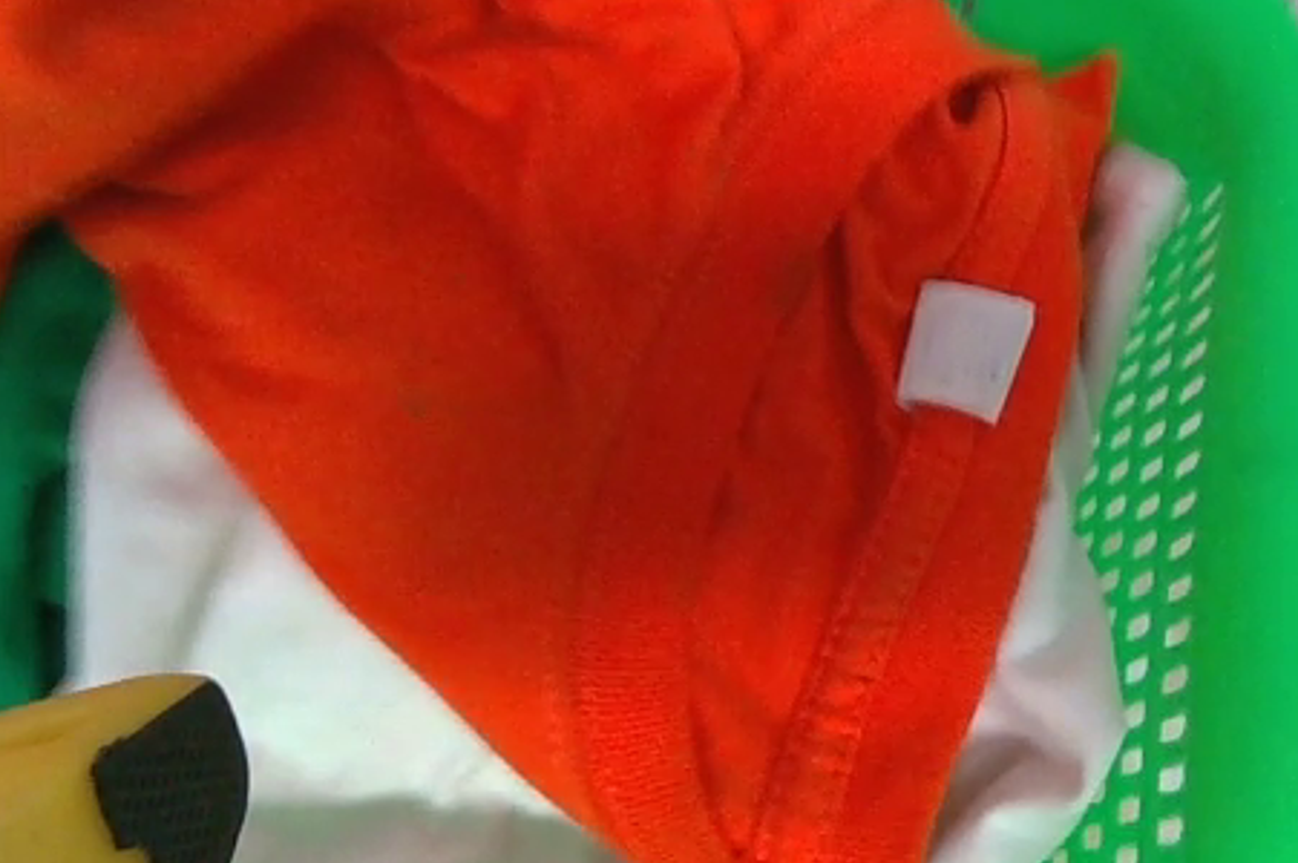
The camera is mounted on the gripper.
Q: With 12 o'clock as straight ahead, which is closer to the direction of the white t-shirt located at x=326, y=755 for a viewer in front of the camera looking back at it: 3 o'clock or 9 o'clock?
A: 3 o'clock
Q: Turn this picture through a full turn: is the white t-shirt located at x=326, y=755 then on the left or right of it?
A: Left
